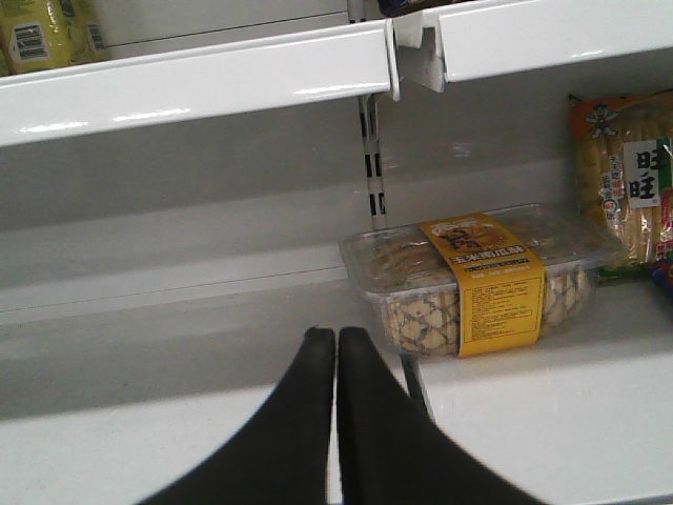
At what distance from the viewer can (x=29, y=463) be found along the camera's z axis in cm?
44.3

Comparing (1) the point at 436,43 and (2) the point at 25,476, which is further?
(2) the point at 25,476

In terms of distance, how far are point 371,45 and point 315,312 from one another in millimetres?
406

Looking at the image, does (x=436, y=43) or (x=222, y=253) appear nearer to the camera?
(x=436, y=43)

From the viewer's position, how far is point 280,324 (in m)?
0.588

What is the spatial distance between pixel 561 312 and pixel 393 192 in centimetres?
24.2

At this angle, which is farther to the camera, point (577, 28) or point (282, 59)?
point (282, 59)

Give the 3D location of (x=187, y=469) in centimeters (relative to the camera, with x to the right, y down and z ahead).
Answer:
(-11.6, 17.8, 40.6)

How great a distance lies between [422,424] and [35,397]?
1.890ft

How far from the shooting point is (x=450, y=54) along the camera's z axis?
0.703ft

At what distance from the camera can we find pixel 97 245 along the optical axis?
652 millimetres

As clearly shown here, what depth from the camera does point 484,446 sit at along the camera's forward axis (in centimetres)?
37.8

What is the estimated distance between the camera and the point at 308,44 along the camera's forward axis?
9.32 inches

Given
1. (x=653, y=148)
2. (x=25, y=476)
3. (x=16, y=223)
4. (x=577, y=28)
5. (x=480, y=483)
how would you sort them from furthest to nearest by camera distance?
1. (x=16, y=223)
2. (x=653, y=148)
3. (x=25, y=476)
4. (x=577, y=28)
5. (x=480, y=483)

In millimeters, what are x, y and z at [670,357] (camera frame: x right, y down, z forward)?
(279, 98, 437)

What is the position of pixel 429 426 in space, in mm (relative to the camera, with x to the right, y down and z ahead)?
(14, 28, 78)

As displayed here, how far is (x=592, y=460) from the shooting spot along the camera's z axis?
1.162 ft

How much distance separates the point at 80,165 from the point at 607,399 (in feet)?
1.948

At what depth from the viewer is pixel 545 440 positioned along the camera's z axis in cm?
37.5

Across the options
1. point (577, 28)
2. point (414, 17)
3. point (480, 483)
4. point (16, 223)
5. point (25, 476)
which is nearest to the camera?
point (480, 483)

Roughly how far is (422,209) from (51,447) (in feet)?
1.491

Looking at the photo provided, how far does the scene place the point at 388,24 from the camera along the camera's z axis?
23.3 centimetres

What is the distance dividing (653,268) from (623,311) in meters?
0.071
